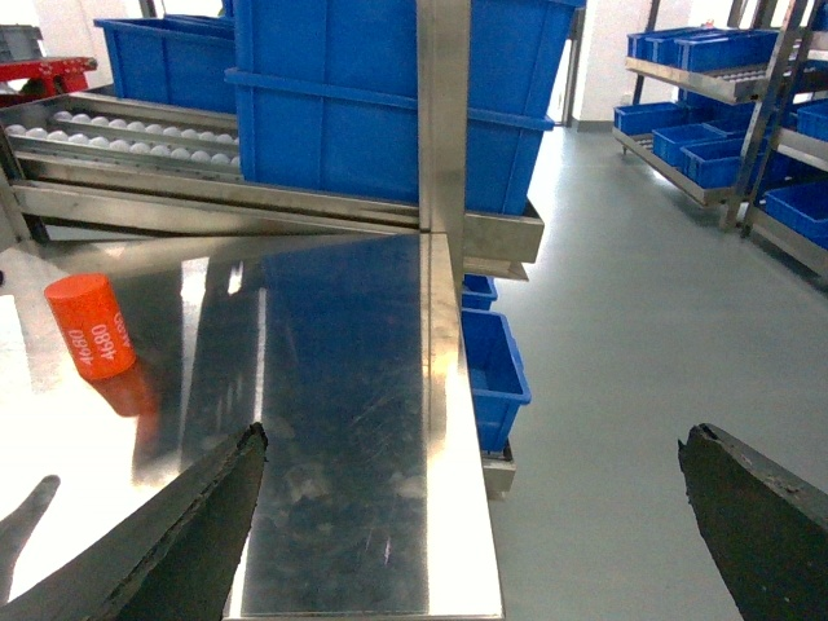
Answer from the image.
What lateral offset do the fingertips have to make up to be aligned with the capacitor @ (x=91, y=326), in cm? Round it.
Answer:
left: 29 cm
Could you estimate how far the capacitor @ (x=91, y=326) is from the camera, in cm? Round it.
Answer:
43 cm
